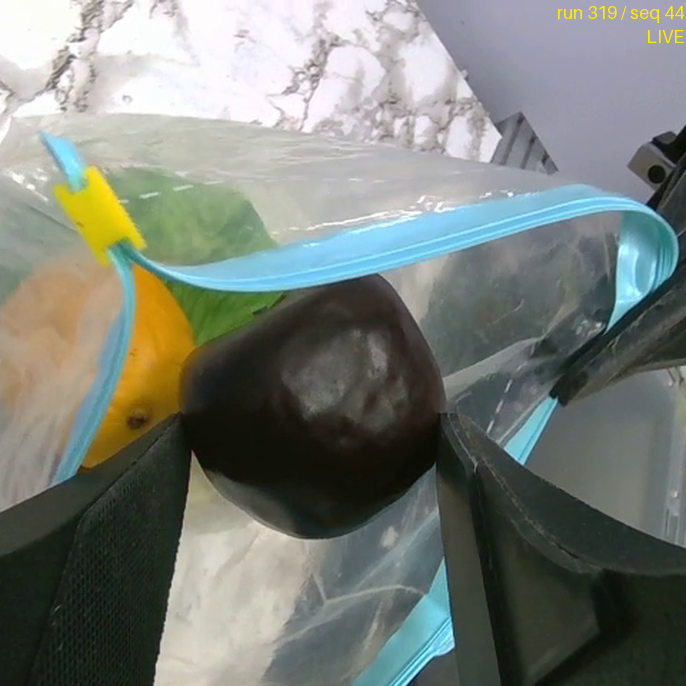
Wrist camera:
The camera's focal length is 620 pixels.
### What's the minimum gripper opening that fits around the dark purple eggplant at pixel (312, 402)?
~5.8 cm

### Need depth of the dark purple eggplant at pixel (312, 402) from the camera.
~12.7 cm

